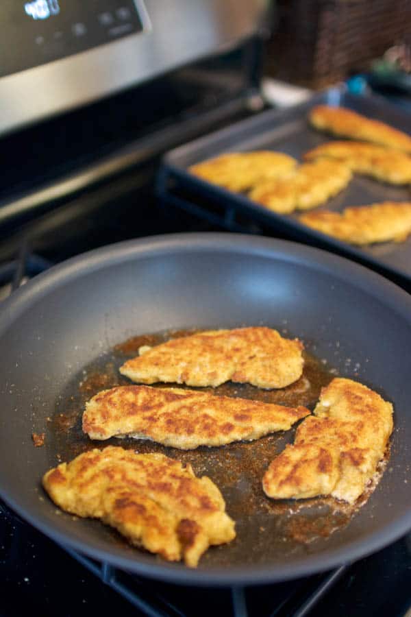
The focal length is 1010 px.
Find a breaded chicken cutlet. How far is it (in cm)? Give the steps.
Pixel: (183, 416)
Edges: (83, 414), (307, 414)
Size in pixels = 307 - 83 = 224 px
Physical size ~ 14.0 cm
Depth = focal length * physical size / size in pixels = 1010 * 14.0 / 224 = 63.1 cm
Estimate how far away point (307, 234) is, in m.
0.77
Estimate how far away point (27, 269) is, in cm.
75.6
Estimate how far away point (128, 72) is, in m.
0.83
